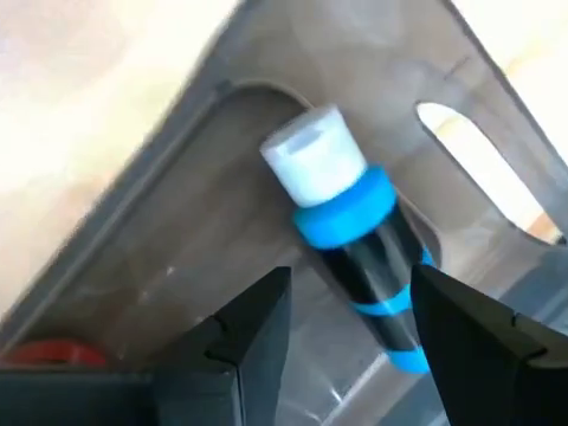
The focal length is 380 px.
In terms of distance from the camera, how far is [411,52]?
0.469ft

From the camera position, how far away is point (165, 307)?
0.468 feet

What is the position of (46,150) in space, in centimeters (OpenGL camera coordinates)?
(-7.1, 1.9, -12.2)

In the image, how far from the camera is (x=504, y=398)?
0.193 ft

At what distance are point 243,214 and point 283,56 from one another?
57 mm

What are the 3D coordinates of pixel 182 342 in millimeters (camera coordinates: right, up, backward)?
(-17, -22, -66)

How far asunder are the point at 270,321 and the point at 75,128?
8.9 centimetres

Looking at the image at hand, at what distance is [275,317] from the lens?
81mm

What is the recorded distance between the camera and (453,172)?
16.1cm

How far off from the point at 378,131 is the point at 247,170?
5.3cm

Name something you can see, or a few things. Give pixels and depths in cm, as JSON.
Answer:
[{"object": "blue paint bottle", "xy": [343, 219], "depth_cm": 11.3}]

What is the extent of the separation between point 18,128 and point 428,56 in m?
0.142

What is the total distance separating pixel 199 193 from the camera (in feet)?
0.447

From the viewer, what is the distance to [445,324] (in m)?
0.080

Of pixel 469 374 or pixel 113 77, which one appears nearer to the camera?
pixel 469 374

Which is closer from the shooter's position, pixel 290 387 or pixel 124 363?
pixel 124 363

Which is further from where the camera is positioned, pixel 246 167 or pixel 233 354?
pixel 246 167

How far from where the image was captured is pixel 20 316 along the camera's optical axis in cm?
13.1
